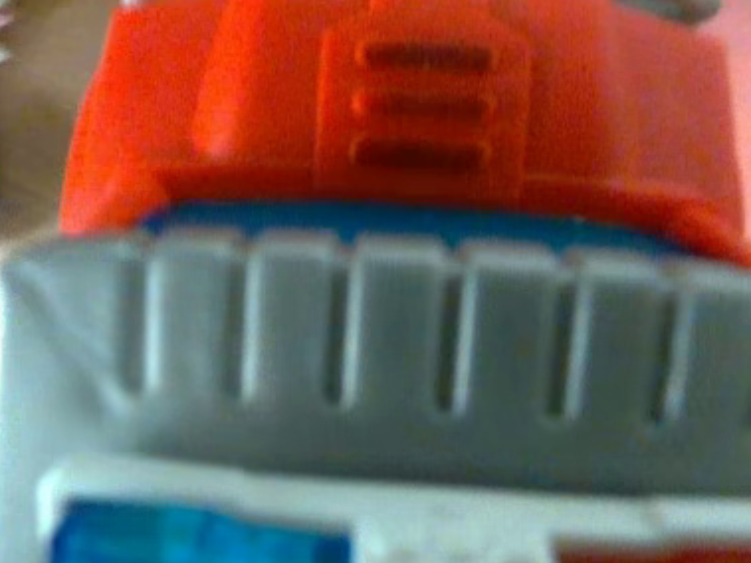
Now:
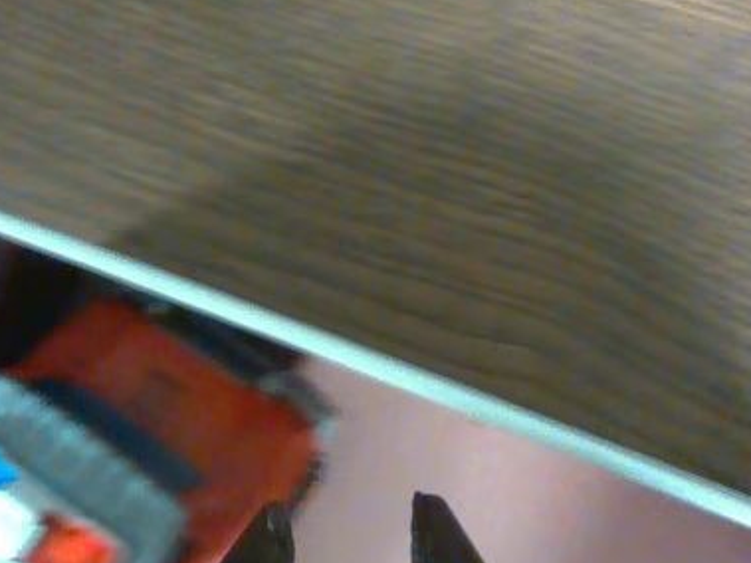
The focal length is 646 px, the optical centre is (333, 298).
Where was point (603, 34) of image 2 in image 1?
out of view
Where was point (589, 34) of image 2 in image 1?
out of view
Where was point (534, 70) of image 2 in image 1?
out of view
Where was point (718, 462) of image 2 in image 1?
out of view
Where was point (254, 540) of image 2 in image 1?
on the gripper
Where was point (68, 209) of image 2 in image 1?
out of view
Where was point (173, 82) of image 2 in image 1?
out of view
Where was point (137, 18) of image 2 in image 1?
out of view
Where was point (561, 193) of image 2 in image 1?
out of view
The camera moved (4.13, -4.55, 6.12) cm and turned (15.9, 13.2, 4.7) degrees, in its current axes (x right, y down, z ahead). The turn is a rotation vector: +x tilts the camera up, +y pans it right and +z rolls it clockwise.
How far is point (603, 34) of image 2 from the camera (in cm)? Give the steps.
Match in image 1: out of view, so can't triangulate
Depth by eye ≈ 16.3 cm
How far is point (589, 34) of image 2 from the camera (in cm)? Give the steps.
Match in image 1: out of view, so can't triangulate
Depth by eye ≈ 16.3 cm
